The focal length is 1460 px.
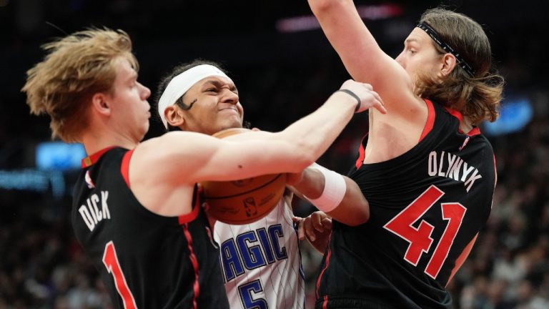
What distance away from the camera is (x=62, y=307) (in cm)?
3100

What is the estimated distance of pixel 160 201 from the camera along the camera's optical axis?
637 cm

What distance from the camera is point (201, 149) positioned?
20.6 ft

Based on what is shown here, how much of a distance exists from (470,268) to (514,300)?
2.91m

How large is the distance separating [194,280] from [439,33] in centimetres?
249

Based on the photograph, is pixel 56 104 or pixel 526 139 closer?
pixel 56 104

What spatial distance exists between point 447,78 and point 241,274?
5.54 ft

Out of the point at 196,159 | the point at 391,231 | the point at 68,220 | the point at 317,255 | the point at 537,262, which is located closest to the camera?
the point at 196,159

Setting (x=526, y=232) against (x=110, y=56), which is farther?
(x=526, y=232)

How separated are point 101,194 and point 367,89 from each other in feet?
4.91

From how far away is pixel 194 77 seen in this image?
8727mm

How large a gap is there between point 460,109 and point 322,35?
1292 inches

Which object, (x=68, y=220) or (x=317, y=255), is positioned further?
(x=68, y=220)

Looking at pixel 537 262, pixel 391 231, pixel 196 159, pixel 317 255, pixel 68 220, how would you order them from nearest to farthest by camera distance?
pixel 196 159, pixel 391 231, pixel 537 262, pixel 317 255, pixel 68 220

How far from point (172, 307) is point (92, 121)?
997 mm

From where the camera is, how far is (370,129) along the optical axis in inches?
323

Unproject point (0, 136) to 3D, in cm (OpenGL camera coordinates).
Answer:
(-851, 57, -4519)

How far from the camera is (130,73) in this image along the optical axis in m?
6.96

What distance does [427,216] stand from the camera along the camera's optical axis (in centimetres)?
791

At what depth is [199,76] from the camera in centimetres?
872

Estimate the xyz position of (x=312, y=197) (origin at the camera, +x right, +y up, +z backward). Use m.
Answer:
(0.20, -0.23, -7.67)

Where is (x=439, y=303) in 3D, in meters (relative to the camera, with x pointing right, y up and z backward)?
(0.91, -0.82, -8.05)

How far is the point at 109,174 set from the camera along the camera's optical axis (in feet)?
21.8
